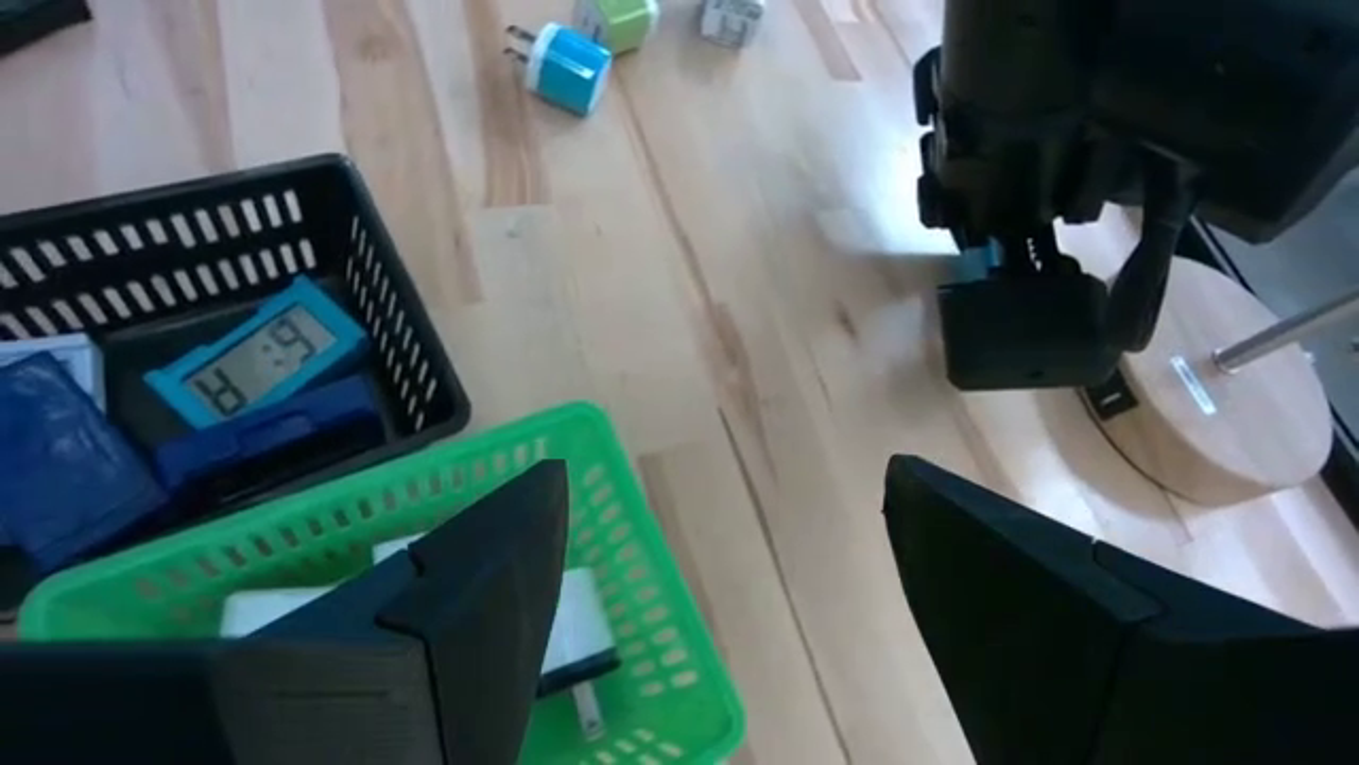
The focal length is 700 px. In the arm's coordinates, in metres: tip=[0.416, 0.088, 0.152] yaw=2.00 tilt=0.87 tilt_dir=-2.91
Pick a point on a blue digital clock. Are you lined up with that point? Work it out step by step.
Blue digital clock: pixel (243, 372)
Where the gripper would land if lowered straight down: (613, 623)
Error right in the image: about -0.132 m
Error up in the image: about 0.077 m
Image right, in the arm's axes = (cos(yaw), sin(yaw)) = (cos(2.00), sin(2.00)) = (-0.416, 0.909)
Image up, in the arm's axes = (-sin(yaw), cos(yaw)) = (-0.909, -0.416)
Move = error right * image right + error up * image up = -0.132 * (-0.416, 0.909) + 0.077 * (-0.909, -0.416) = (-0.015, -0.152) m
New position = tip + move = (0.416, 0.088) + (-0.015, -0.152) = (0.401, -0.064) m
Distance to move = sqrt((-0.015)^2 + (-0.152)^2) = 0.153 m
Lined up (within 0.02 m)? 0.153 >= 0.02, so no
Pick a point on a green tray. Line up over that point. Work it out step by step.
Green tray: pixel (404, 511)
Where the gripper would land if lowered straight down: (613, 623)
Error right in the image: about -0.069 m
Error up in the image: about 0.029 m
Image right, in the arm's axes = (cos(yaw), sin(yaw)) = (cos(2.00), sin(2.00)) = (-0.416, 0.909)
Image up, in the arm's axes = (-sin(yaw), cos(yaw)) = (-0.909, -0.416)
Move = error right * image right + error up * image up = -0.069 * (-0.416, 0.909) + 0.029 * (-0.909, -0.416) = (0.002, -0.075) m
New position = tip + move = (0.416, 0.088) + (0.002, -0.075) = (0.418, 0.013) m
Distance to move = sqrt(0.002^2 + (-0.075)^2) = 0.075 m
Lined up before the move (within 0.02 m)? 0.075 >= 0.02, so no
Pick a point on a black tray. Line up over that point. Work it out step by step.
Black tray: pixel (213, 234)
Where the gripper would land if lowered straight down: (613, 623)
Error right in the image: about -0.148 m
Error up in the image: about 0.119 m
Image right, in the arm's axes = (cos(yaw), sin(yaw)) = (cos(2.00), sin(2.00)) = (-0.416, 0.909)
Image up, in the arm's axes = (-sin(yaw), cos(yaw)) = (-0.909, -0.416)
Move = error right * image right + error up * image up = -0.148 * (-0.416, 0.909) + 0.119 * (-0.909, -0.416) = (-0.047, -0.184) m
New position = tip + move = (0.416, 0.088) + (-0.047, -0.184) = (0.369, -0.096) m
Distance to move = sqrt((-0.047)^2 + (-0.184)^2) = 0.190 m
Lined up before the move (within 0.02 m)? 0.190 >= 0.02, so no
